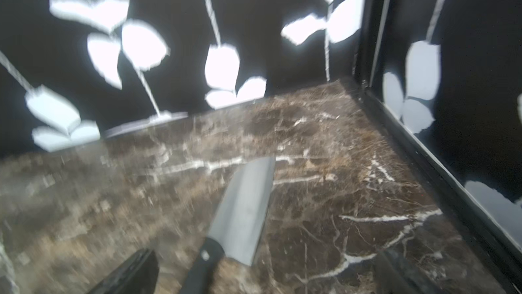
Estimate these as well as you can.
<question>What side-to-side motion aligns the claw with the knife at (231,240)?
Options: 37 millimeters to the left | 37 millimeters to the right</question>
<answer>37 millimeters to the left</answer>
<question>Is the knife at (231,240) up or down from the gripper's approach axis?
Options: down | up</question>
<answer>down</answer>
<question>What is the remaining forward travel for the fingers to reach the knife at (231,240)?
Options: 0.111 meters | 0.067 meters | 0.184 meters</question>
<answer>0.111 meters</answer>
